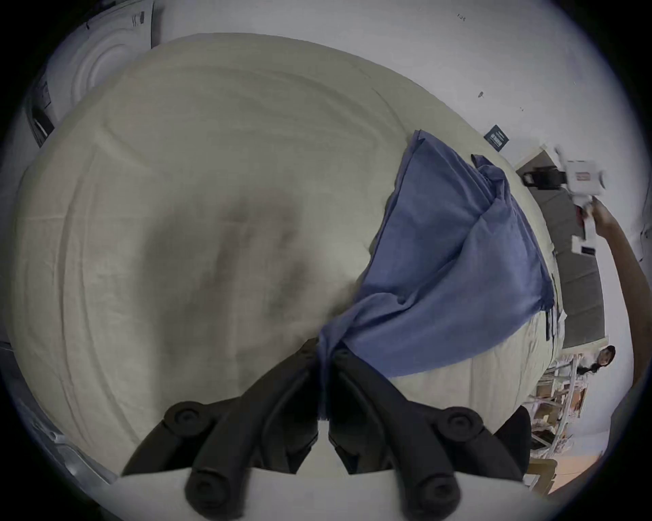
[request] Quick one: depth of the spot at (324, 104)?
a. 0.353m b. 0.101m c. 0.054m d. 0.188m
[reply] d.
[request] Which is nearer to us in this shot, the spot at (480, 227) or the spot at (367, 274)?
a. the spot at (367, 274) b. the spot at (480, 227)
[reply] a.
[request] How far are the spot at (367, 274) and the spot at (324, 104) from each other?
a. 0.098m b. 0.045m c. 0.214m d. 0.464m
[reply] c.
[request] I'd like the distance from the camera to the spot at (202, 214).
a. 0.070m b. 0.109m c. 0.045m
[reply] b.
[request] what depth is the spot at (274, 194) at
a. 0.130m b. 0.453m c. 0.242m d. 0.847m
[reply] a.
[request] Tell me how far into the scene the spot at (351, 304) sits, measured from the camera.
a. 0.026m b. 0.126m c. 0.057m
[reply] b.
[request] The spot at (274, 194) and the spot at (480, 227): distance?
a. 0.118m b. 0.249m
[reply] b.
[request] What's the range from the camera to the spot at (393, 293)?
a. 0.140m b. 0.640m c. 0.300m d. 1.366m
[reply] a.
